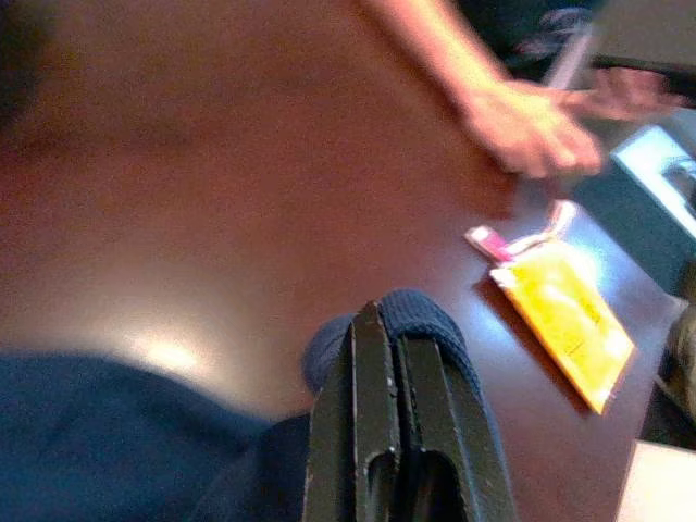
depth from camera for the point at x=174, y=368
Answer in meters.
0.22 m
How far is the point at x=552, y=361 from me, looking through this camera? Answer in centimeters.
33 cm
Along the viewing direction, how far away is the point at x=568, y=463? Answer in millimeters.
289 mm
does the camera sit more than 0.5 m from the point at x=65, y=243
no
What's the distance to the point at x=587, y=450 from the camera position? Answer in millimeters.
301 mm
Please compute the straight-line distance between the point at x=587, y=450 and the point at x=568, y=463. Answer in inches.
1 in
